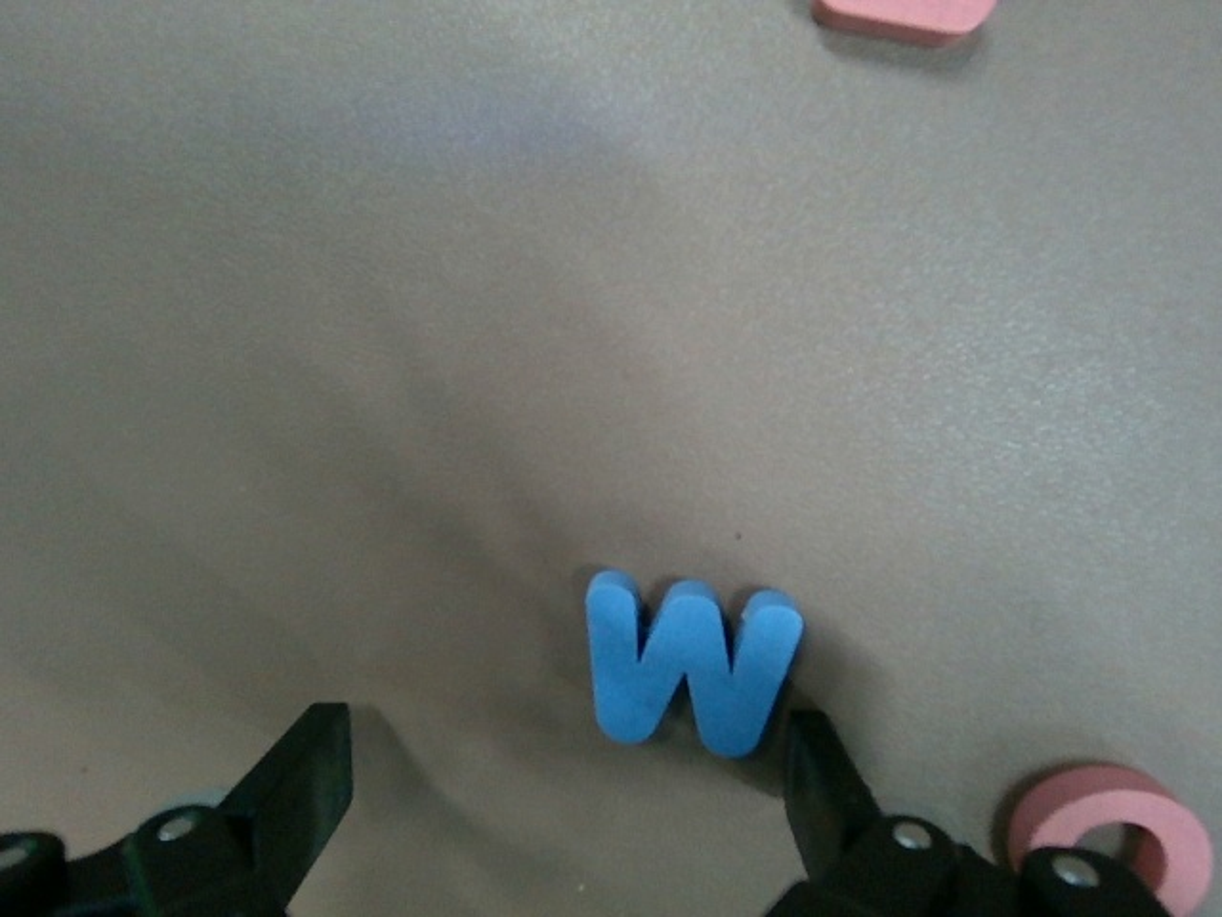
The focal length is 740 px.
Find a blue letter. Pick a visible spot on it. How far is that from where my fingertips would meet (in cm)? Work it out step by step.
Where the fingertips would meet: at (570, 746), depth ≈ 16.4 cm
Blue letter: at (638, 673), depth ≈ 13.4 cm
Ahead = object depth − fingertip depth = 13.4 − 16.4 = -3.0 cm
Right of the fingertips ≈ 1.4 cm
Down from the fingertips ≈ -2.5 cm
Total distance = √(ahead² + right² + down²) = √((-3.0)² + 1.4² + (-2.5)²) = 4.1 cm
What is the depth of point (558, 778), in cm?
14.8
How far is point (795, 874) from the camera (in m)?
0.149
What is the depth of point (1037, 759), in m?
0.139
